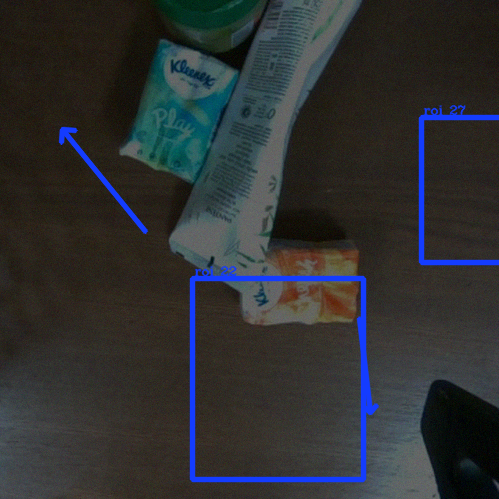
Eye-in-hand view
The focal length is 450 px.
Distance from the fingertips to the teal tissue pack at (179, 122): 21 centimeters.
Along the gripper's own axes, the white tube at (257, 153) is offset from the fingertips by 3 centimeters right, 1 centimeter up and 18 centimeters forward.
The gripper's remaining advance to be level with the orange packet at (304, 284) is 18 centimeters.
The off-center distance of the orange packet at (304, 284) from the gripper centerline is 6 centimeters right.
